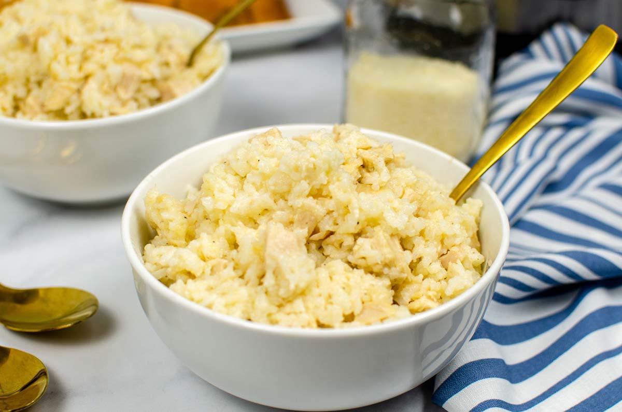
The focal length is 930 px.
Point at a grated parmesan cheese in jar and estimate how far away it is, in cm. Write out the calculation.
Position in the image: (418, 99)
Endpoints: (347, 80), (482, 119)
Span in the image = sqrt((482 - 347)^2 + (119 - 80)^2) = 141 px
Physical span: about 8.6 cm
Distance from the camera = focal length * physical span / span in the image = 930 * 8.6 / 141 = 56.7 cm
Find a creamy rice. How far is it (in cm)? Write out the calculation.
Position in the image: (315, 234)
Endpoints: (156, 231), (477, 236)
Span in the image = sqrt((477 - 156)^2 + (236 - 231)^2) = 321 px
Physical span: about 12.7 cm
Distance from the camera = focal length * physical span / span in the image = 930 * 12.7 / 321 = 36.8 cm
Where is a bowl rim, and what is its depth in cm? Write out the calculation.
Position in the image: (308, 331)
Endpoints: (121, 238), (497, 269)
Span in the image = sqrt((497 - 121)^2 + (269 - 238)^2) = 377 px
Physical span: about 13.7 cm
Distance from the camera = focal length * physical span / span in the image = 930 * 13.7 / 377 = 33.8 cm
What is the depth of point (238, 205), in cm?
36.9
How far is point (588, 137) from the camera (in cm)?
57.5
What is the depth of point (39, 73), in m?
0.481
